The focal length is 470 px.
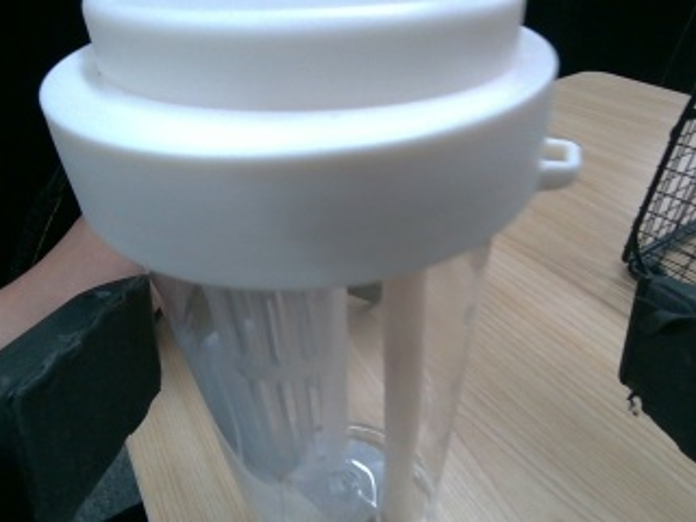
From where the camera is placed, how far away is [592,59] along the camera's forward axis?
1.32 metres

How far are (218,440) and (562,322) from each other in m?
0.18

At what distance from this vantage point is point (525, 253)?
29.8 cm

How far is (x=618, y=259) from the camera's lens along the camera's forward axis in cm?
29.0

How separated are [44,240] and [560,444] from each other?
268mm

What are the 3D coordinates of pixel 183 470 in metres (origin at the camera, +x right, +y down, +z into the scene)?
(-0.068, 0.087, 0.196)

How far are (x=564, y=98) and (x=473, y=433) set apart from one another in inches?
16.87

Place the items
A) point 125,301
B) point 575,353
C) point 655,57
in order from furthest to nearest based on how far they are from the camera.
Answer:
point 655,57
point 575,353
point 125,301

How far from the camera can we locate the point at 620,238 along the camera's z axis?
0.31 metres

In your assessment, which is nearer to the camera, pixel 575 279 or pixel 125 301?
pixel 125 301

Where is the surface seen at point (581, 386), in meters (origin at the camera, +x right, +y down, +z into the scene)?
(0.109, 0.058, 0.219)

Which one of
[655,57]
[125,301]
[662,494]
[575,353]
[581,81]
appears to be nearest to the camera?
[125,301]

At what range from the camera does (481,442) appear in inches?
7.85

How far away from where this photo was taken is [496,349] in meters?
0.24

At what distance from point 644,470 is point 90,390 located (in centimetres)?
20.6

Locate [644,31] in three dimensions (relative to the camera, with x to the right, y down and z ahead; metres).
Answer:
(0.759, -0.586, 1.195)

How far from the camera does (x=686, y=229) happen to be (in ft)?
0.99

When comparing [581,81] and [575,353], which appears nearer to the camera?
[575,353]

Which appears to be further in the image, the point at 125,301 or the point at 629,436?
the point at 629,436

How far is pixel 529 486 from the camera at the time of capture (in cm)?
18.4

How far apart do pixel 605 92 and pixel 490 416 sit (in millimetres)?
455

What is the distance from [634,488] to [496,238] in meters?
0.17

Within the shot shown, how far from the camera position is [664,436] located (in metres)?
0.20
